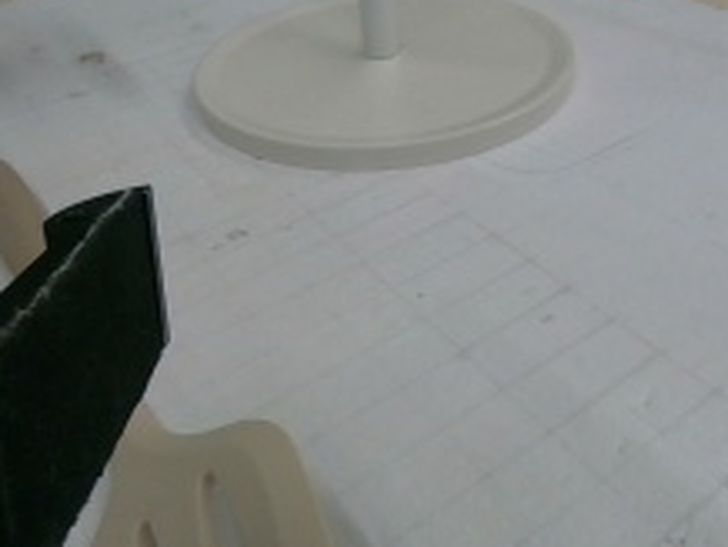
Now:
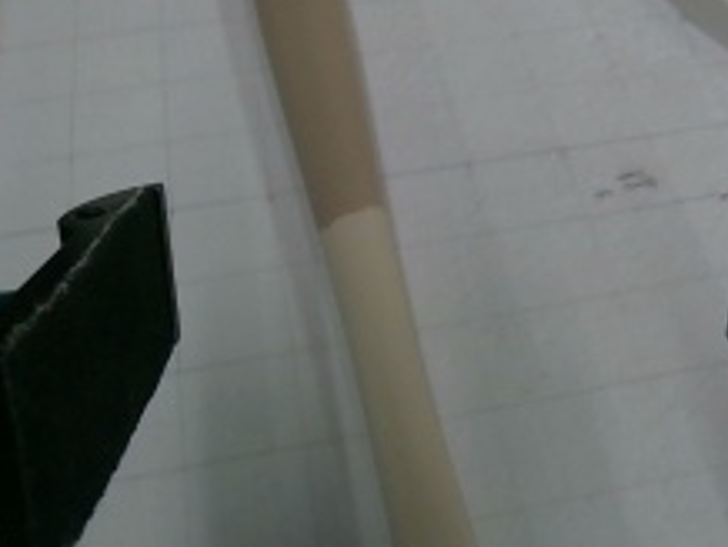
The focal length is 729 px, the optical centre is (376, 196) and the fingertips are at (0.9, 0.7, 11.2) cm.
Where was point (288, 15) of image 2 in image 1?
[1, 215]
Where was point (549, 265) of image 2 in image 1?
[188, 287]
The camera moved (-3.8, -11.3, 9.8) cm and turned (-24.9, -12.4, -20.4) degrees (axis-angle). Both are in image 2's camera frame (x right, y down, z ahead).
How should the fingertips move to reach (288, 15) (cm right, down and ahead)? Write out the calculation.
Same point in image 1: (1, 215)
Lens distortion: small
Corrected for the turn = (1, 215) rotated by (24.9, 12.4, 20.4) degrees = (225, -216)
Disparity in y = -216 - 15 = -231 px
Pixels from centre = -216 - 196 = -412 px
Depth = (focal length · move down - pixels from centre · move ahead) / disparity = (729 · (-11.3) - (-412) · 9.8) / (-231) = (-8237.7 - (-4037.6)) / (-231) = -4200.1 / (-231) = 18.2 cm
Right of the camera = (x - centre x) · depth / focal length = (288 - 376) · 18.2 / 729 = -2.2 cm
Down from the camera = (y - centre y) · depth / focal length = (15 - 196) · 18.2 / 729 = -4.5 cm
Offset = (right, down, depth) - fingertips = (-2.2, -4.5, 18.2) - (0.9, 0.7, 11.2) = (-3.1, -5.2, 7.0) cm
Between the fingers? no
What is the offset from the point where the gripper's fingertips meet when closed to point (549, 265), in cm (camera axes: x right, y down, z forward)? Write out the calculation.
Same point in image 1: (188, 287)
Lens distortion: small
Corrected for the turn = (188, 287) rotated by (24.9, 12.4, 20.4) degrees = (381, -76)
Disparity in y = -76 - 265 = -341 px
Pixels from centre = -76 - 196 = -272 px
Depth = (focal length · move down - pixels from centre · move ahead) / disparity = (729 · (-11.3) - (-272) · 9.8) / (-341) = (-8237.7 - (-2665.6)) / (-341) = -5572.1 / (-341) = 16.3 cm
Right of the camera = (x - centre x) · depth / focal length = (549 - 376) · 16.3 / 729 = 3.9 cm
Down from the camera = (y - centre y) · depth / focal length = (265 - 196) · 16.3 / 729 = 1.5 cm
Offset = (right, down, depth) - fingertips = (3.9, 1.5, 16.3) - (0.9, 0.7, 11.2) = (3.0, 0.8, 5.1) cm
Between the fingers? no
